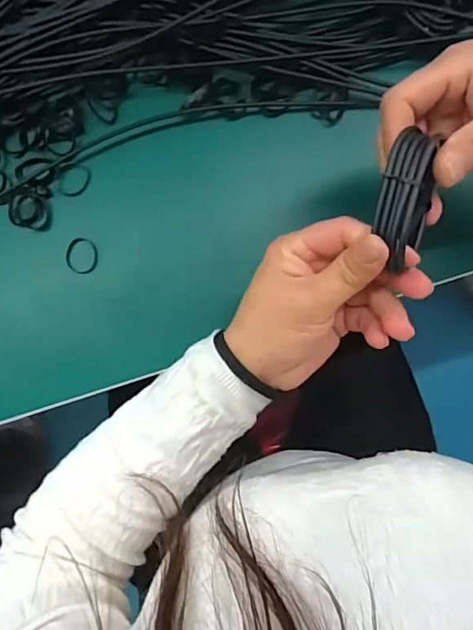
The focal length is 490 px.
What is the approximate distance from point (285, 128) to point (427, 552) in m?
0.316

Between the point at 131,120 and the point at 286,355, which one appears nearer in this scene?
the point at 286,355

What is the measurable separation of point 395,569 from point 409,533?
0.067 ft

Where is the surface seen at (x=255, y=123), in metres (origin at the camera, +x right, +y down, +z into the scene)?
(0.014, -0.155, 0.399)

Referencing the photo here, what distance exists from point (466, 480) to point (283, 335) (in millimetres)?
117

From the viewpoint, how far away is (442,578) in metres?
0.214

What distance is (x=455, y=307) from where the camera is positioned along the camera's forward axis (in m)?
1.084

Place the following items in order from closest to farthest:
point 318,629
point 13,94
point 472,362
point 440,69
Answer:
point 318,629
point 440,69
point 13,94
point 472,362

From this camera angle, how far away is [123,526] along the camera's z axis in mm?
303

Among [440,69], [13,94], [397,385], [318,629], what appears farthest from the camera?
[397,385]

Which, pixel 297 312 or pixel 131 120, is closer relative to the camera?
pixel 297 312

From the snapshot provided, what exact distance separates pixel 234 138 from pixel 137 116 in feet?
0.263

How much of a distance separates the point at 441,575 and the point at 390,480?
0.052 m

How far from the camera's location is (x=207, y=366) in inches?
11.36

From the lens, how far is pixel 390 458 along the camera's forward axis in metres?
0.283

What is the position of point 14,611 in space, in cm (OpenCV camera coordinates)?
(-12.4, 16.5, 26.0)

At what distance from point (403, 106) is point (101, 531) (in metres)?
0.304

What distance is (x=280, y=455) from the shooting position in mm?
500

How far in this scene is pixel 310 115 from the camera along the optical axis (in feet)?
1.292

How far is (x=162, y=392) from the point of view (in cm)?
30.5

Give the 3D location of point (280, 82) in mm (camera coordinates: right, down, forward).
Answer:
(34, -184, 391)

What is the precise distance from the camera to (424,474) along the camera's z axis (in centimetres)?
26.0

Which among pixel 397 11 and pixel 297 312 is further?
pixel 397 11
